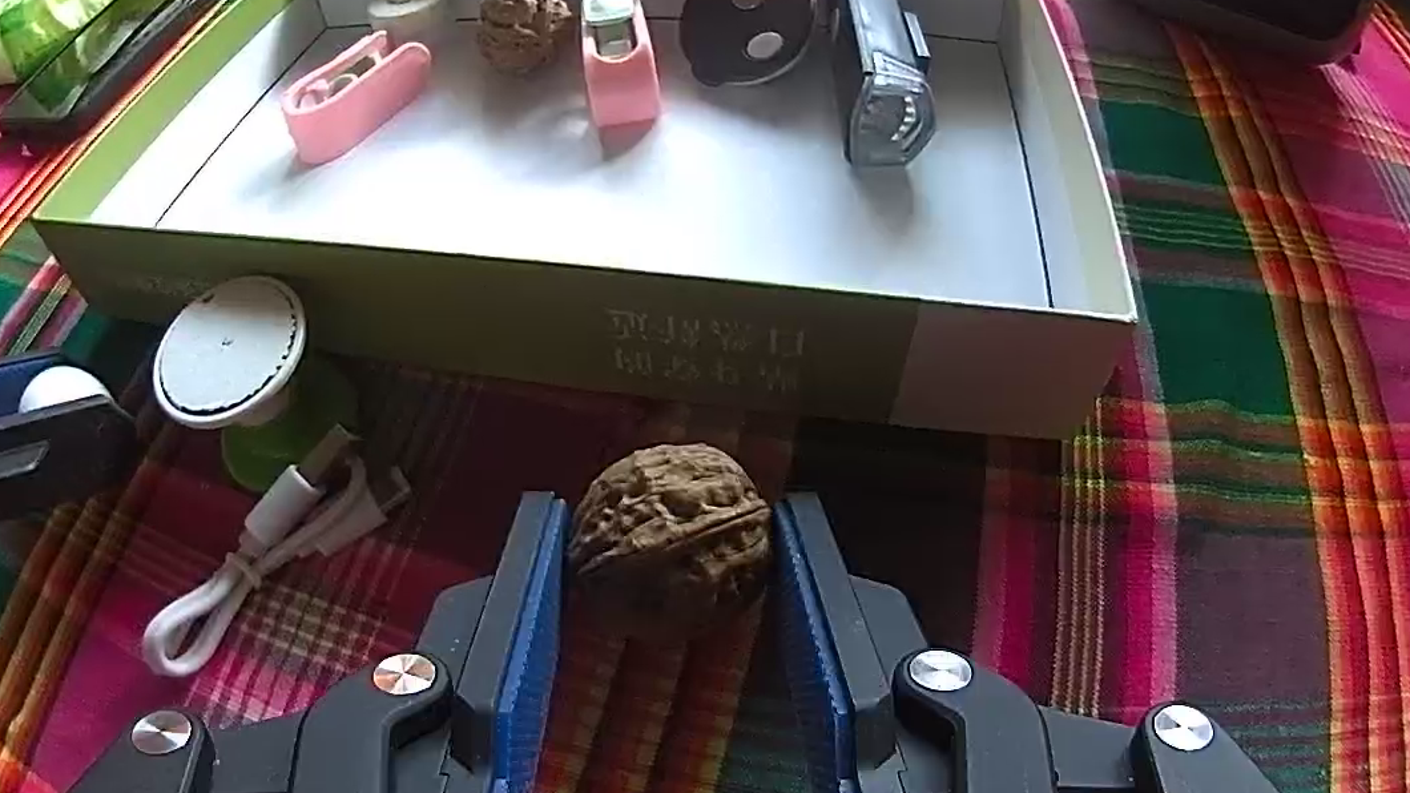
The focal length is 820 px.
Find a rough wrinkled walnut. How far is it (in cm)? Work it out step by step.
Pixel: (669, 532)
Edge pixels: (569, 542), (769, 542)
Size in pixels = 769 - 569 = 200 px
Real size: about 2.8 cm
Distance = focal length * real size / size in pixels = 820 * 2.8 / 200 = 11.5 cm
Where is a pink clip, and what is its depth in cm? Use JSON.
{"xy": [345, 100], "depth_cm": 21.2}
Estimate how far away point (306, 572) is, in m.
0.14
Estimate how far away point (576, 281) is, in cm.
13.3
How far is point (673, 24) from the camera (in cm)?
24.5
